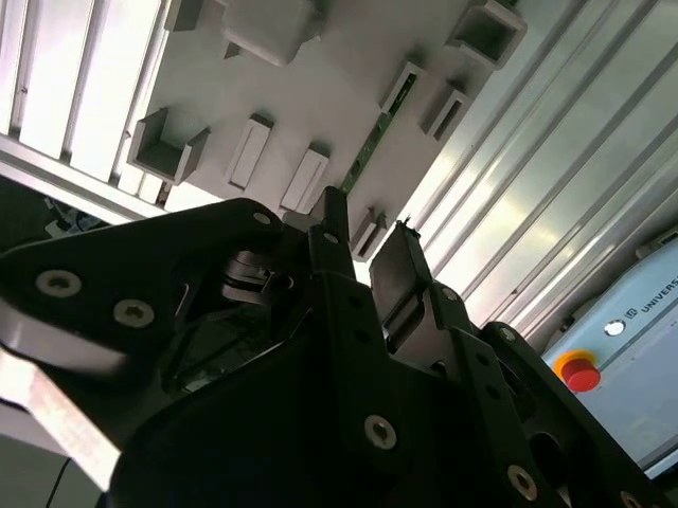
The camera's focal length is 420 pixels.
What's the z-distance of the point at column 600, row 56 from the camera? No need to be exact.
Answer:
0.29 m.
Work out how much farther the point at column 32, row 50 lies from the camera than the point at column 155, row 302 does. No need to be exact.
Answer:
0.22 m.
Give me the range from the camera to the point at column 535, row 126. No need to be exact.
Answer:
0.31 m.
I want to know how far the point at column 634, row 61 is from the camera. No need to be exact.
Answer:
0.29 m.
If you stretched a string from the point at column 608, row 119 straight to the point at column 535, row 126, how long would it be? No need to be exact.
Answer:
0.05 m.
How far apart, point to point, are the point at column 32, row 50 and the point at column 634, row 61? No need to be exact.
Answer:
0.42 m.
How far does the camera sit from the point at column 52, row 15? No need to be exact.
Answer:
0.28 m.
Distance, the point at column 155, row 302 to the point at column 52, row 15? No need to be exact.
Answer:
0.32 m.
